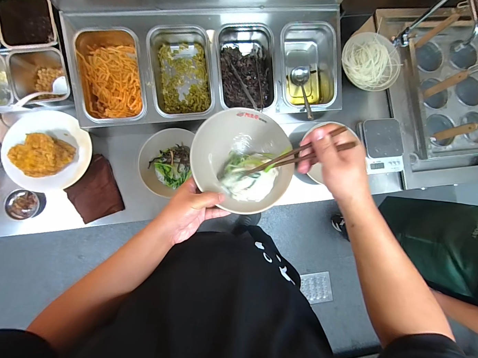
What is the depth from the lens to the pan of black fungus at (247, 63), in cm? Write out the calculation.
Opposite edges: (243, 24), (246, 107)
True size parallel to the image plane: about 24.3 cm
Apparent size = sqrt((246 - 243)^2 + (107 - 24)^2) = 83 px
Focal length: about 230 px
Distance = focal length * true size / apparent size = 230 * 24.3 / 83 = 67.3 cm
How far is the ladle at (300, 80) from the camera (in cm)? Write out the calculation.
Opposite edges: (305, 66), (308, 119)
True size parallel to the image plane: about 16.5 cm
Apparent size = sqrt((308 - 305)^2 + (119 - 66)^2) = 53 px
Distance = focal length * true size / apparent size = 230 * 16.5 / 53 = 71.6 cm
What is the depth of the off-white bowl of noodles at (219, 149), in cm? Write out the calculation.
Opposite edges: (241, 108), (241, 214)
True size parallel to the image plane: about 22.1 cm
Apparent size = 214 - 108 = 106 px
Distance = focal length * true size / apparent size = 230 * 22.1 / 106 = 48.0 cm
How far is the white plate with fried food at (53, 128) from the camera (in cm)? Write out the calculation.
Opposite edges: (1, 151), (92, 151)
True size parallel to the image plane: about 26.9 cm
Apparent size = 92 - 1 = 91 px
Distance = focal length * true size / apparent size = 230 * 26.9 / 91 = 68.0 cm
